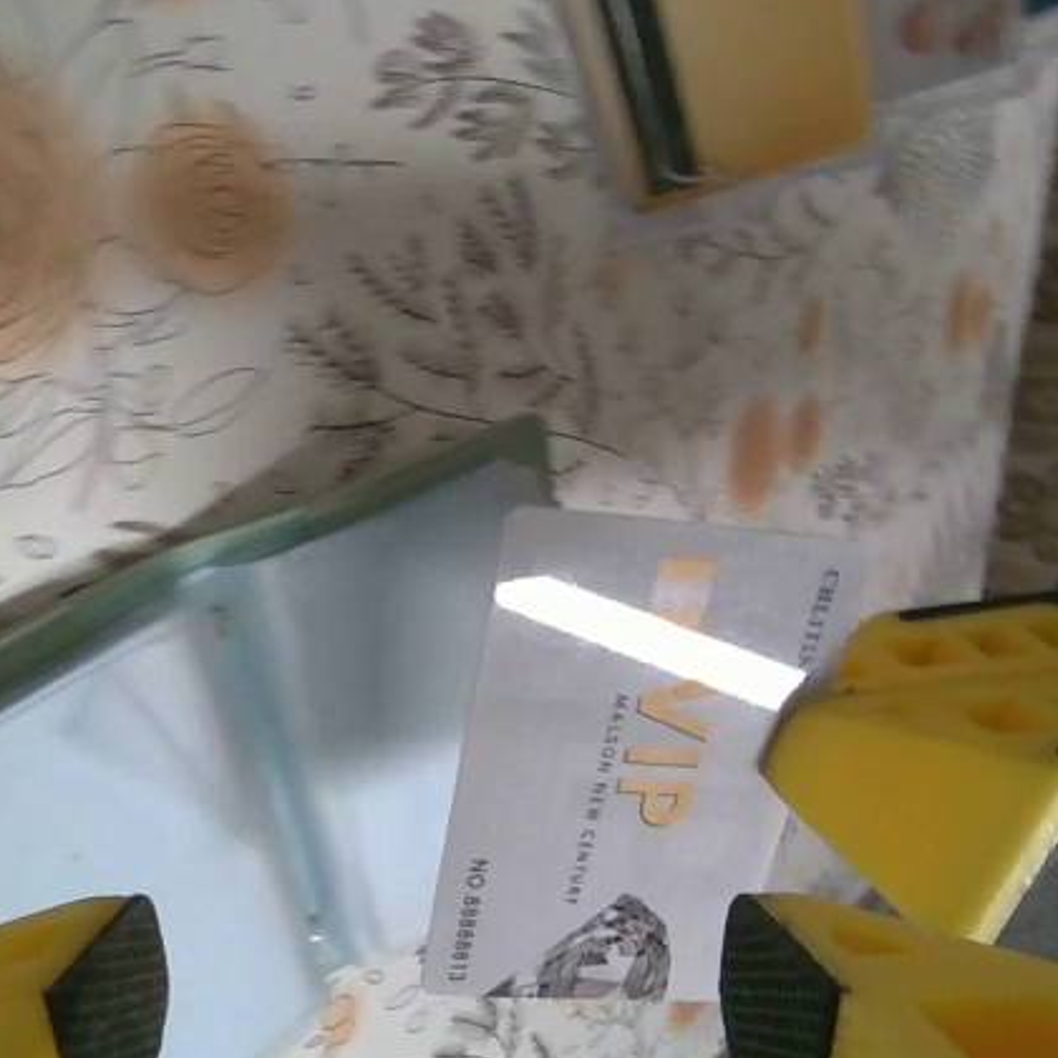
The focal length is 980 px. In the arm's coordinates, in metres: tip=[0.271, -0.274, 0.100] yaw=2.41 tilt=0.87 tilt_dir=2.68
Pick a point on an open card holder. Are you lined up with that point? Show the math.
Open card holder: at (39, 797)
Going straight down, the gripper lands at: (54, 745)
Error right in the image ≈ -0.003 m
Error up in the image ≈ -0.007 m
Image right, in the arm's axes = (cos(yaw), sin(yaw)) = (cos(2.41), sin(2.41)) = (-0.744, 0.668)
Image up, in the arm's axes = (-sin(yaw), cos(yaw)) = (-0.668, -0.744)
Move = error right * image right + error up * image up = -0.003 * (-0.744, 0.668) + (-0.007) * (-0.668, -0.744) = (0.007, 0.003) m
New position = tip + move = (0.271, -0.274) + (0.007, 0.003) = (0.278, -0.271) m
Distance to move = sqrt(0.007^2 + 0.003^2) = 0.008 m
Lined up (within 0.02 m)? 0.008 < 0.02, so yes
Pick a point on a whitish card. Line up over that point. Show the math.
Whitish card: at (618, 734)
Going straight down, the gripper lands at: (54, 745)
Error right in the image ≈ 0.057 m
Error up in the image ≈ -0.001 m
Image right, in the arm's axes = (cos(yaw), sin(yaw)) = (cos(2.41), sin(2.41)) = (-0.744, 0.668)
Image up, in the arm's axes = (-sin(yaw), cos(yaw)) = (-0.668, -0.744)
Move = error right * image right + error up * image up = 0.057 * (-0.744, 0.668) + (-0.001) * (-0.668, -0.744) = (-0.042, 0.039) m
New position = tip + move = (0.271, -0.274) + (-0.042, 0.039) = (0.229, -0.235) m
Distance to move = sqrt((-0.042)^2 + 0.039^2) = 0.057 m
Lined up to begin with (within 0.02 m)? 0.057 >= 0.02, so no
